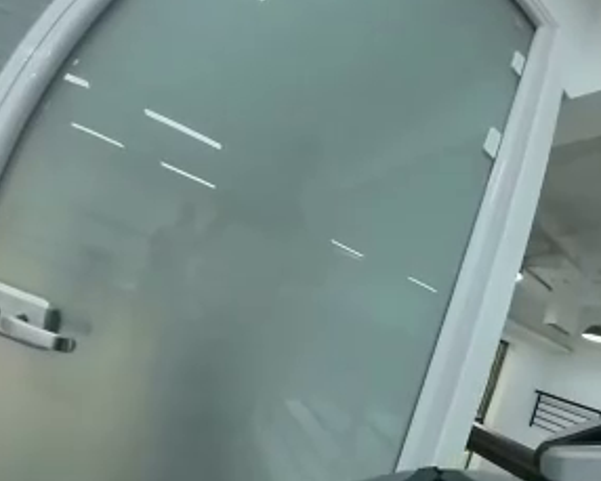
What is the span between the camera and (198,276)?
555 millimetres

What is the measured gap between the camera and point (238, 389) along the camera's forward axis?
54.9 centimetres

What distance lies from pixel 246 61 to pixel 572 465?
0.730 metres

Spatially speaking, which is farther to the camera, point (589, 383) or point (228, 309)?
point (589, 383)

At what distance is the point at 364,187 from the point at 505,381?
692.9 cm

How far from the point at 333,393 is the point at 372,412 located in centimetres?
11.0

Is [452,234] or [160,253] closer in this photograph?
[160,253]

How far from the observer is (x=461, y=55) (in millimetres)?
747

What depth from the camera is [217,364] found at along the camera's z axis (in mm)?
547

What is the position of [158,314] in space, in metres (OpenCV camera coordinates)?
(-0.233, 0.108, 0.533)

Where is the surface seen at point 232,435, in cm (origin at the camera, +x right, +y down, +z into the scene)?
(-14.7, 33.8, 53.6)

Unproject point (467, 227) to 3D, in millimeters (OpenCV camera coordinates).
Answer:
(397, -46, 712)

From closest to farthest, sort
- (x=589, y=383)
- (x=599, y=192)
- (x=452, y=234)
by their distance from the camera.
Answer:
(x=452, y=234) → (x=599, y=192) → (x=589, y=383)

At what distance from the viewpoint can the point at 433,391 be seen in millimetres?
620

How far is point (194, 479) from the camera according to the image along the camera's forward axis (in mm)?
506

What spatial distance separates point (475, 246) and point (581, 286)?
388.6cm

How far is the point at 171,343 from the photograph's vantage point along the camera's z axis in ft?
1.749

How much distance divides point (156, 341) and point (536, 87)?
45.89 inches

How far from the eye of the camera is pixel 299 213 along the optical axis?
0.610 meters

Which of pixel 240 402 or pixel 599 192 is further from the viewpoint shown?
pixel 599 192

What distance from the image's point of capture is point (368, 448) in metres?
0.594

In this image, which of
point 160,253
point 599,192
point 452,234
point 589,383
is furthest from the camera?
point 589,383

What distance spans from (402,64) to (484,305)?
0.604 metres
